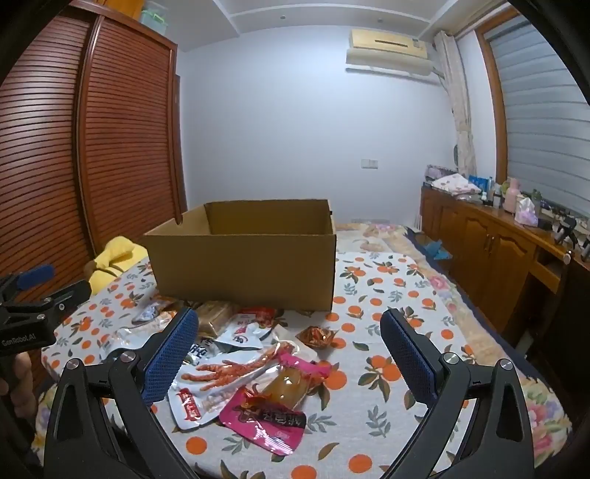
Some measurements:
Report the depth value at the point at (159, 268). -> Approximately 34.4 cm.
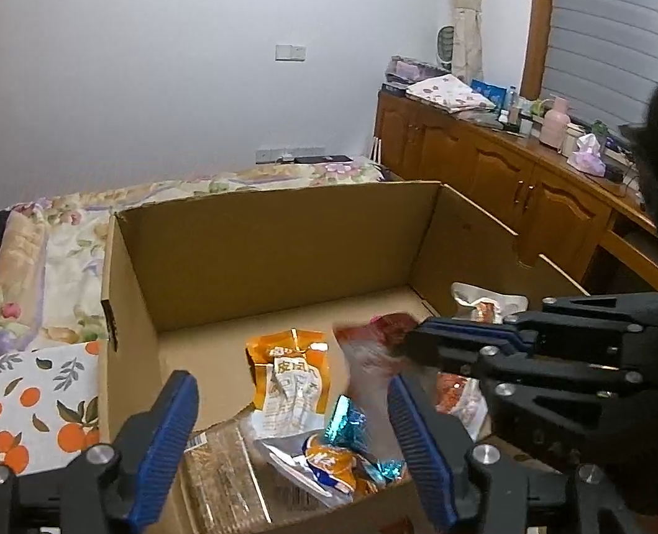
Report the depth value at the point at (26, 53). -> Approximately 116.2 cm.
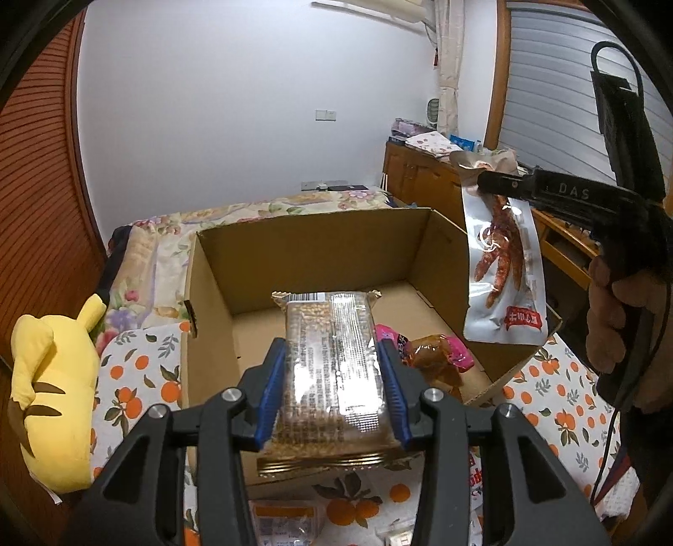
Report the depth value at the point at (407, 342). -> Approximately 26.0 cm.
